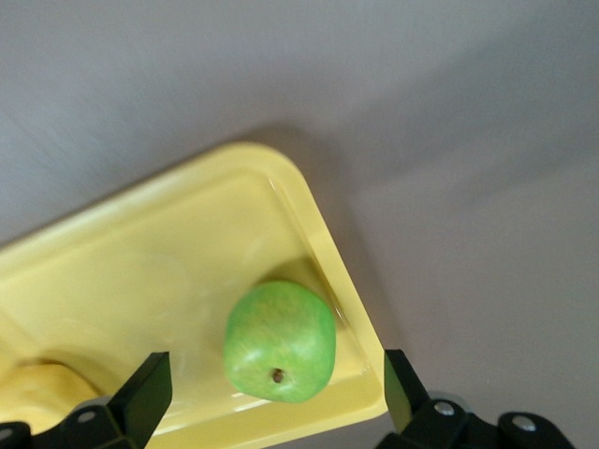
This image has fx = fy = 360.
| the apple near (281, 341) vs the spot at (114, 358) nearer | the apple near (281, 341) |
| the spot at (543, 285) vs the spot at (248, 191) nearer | the spot at (248, 191) |
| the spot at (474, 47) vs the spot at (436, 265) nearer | the spot at (474, 47) |
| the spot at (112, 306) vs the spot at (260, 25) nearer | the spot at (260, 25) |
